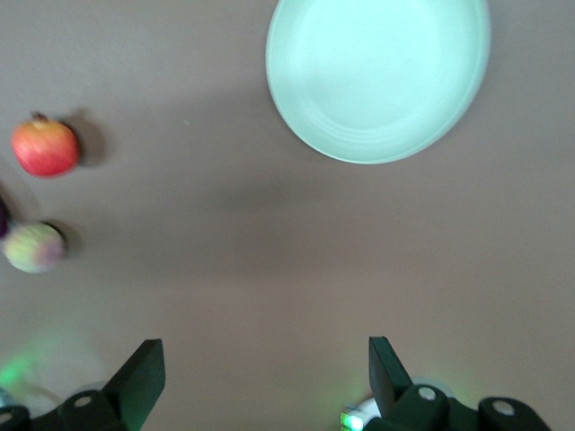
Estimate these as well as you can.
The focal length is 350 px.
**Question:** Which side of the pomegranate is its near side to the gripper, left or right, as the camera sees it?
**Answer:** Right.

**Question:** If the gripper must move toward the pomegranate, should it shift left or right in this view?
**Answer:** Left.

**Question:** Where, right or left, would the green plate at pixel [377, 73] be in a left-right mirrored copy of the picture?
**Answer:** Left.

